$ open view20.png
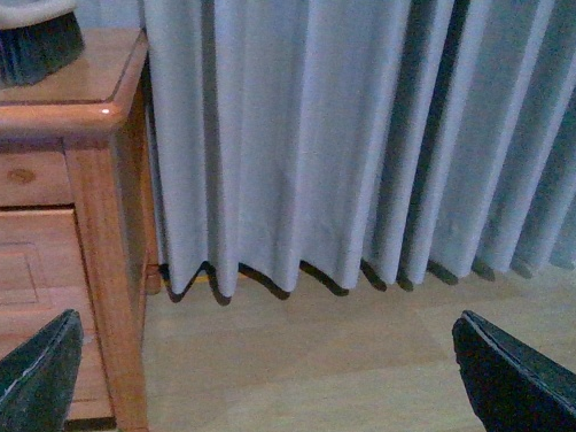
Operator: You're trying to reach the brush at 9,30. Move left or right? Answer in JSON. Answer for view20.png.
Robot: {"value": "left"}
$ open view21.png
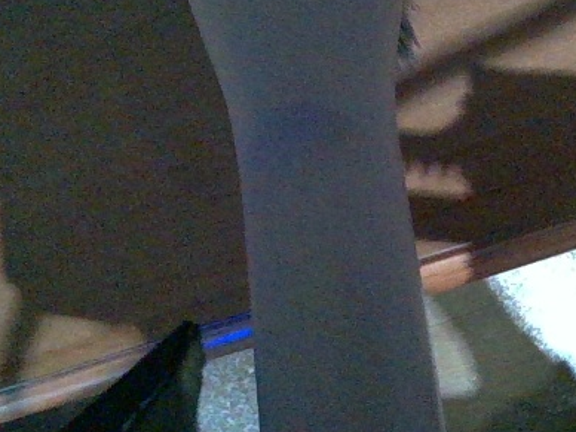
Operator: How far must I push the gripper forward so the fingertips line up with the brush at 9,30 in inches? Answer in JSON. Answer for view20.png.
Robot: {"value_in": 15}
